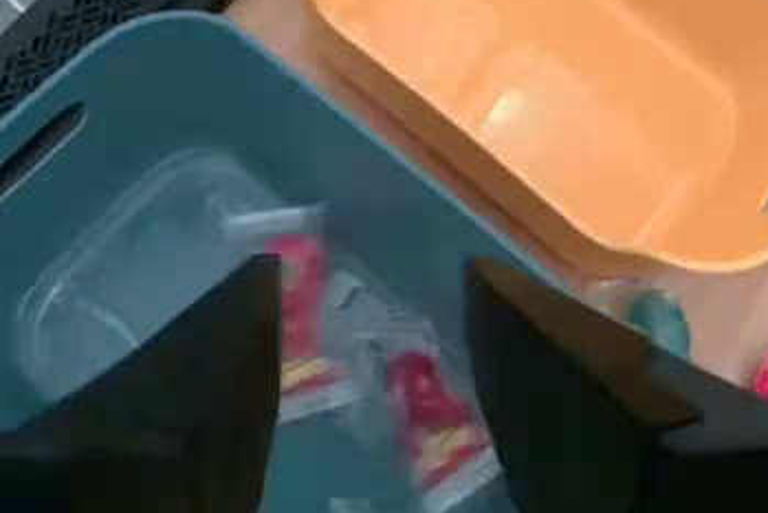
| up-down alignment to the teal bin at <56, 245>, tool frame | 6.4 centimeters down |
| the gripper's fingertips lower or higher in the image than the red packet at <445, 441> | higher |
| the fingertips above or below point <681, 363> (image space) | above |
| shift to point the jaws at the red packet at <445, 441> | 3.2 centimeters to the right; 12.2 centimeters down |
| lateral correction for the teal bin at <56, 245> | left |
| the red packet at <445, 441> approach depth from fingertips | 10.5 centimeters |
